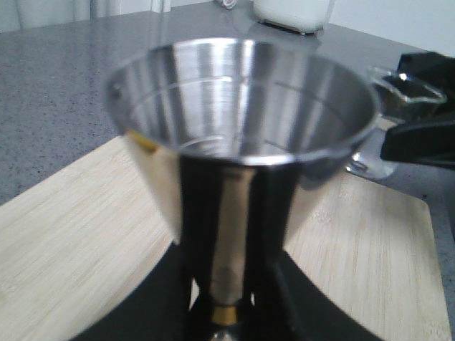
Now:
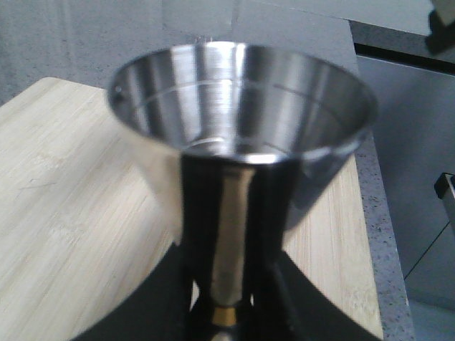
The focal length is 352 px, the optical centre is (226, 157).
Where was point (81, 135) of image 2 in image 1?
hidden
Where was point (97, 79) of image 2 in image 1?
hidden
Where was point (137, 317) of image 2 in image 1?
on the gripper
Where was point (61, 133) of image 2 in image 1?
hidden
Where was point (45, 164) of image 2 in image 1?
hidden
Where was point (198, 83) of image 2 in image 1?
moved
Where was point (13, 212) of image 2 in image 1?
[150, 204]
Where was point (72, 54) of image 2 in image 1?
hidden
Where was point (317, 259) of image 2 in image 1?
[396, 288]
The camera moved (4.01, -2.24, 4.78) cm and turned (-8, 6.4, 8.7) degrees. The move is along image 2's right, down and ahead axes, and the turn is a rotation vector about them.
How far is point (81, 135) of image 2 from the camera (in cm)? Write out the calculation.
Same point in image 1: hidden, so can't triangulate
Depth ≈ 26.1 cm
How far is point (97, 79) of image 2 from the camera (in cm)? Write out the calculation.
Same point in image 1: hidden, so can't triangulate
Depth ≈ 36.8 cm
